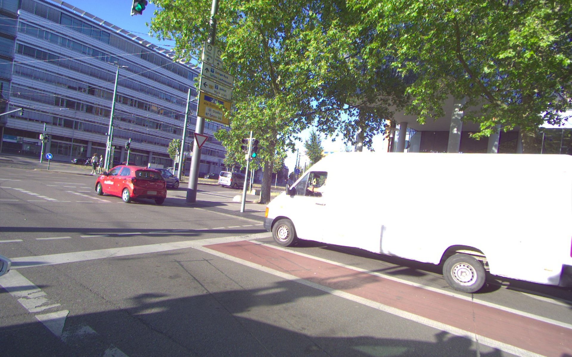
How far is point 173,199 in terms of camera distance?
15558 mm

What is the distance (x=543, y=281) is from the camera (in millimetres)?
4963

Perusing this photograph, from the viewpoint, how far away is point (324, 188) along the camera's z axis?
287 inches

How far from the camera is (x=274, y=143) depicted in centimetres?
1743

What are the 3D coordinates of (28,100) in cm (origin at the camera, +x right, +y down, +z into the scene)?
(-4160, -1331, 4717)

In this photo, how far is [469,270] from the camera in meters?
5.45

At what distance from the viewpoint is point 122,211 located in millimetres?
9722

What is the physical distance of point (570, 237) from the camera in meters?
4.76

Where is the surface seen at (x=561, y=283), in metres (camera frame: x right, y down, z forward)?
(4.49, 1.53, 4.82)

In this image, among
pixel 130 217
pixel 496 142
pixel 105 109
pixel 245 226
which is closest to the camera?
pixel 130 217

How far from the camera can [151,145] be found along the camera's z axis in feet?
209

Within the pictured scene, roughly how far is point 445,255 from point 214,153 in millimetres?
77967

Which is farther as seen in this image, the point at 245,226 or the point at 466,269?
the point at 245,226

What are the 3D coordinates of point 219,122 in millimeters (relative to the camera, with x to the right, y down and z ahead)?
(-3569, -3245, 15352)

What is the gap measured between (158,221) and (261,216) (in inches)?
181

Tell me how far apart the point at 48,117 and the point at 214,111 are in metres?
50.4

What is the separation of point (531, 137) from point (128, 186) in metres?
16.0

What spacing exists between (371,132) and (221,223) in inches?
525

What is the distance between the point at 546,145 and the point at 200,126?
66709 millimetres

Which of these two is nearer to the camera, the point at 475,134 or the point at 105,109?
the point at 475,134

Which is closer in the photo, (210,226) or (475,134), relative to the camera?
(210,226)

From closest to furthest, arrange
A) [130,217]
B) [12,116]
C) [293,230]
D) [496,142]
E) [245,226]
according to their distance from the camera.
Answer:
[293,230] → [130,217] → [245,226] → [496,142] → [12,116]

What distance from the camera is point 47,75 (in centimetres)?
4857
